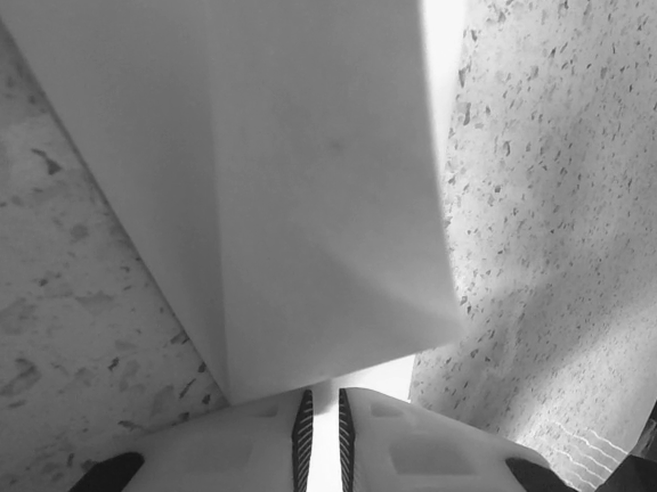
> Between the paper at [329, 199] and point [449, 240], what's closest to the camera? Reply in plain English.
Should be the paper at [329, 199].
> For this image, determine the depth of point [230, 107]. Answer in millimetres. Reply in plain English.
Close to 62 millimeters.
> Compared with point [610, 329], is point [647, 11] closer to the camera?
yes
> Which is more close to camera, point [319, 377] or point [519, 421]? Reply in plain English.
Point [319, 377] is closer.
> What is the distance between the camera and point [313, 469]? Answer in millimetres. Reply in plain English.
102 millimeters from the camera.
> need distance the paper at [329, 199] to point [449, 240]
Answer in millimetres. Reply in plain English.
I get 45 millimeters.
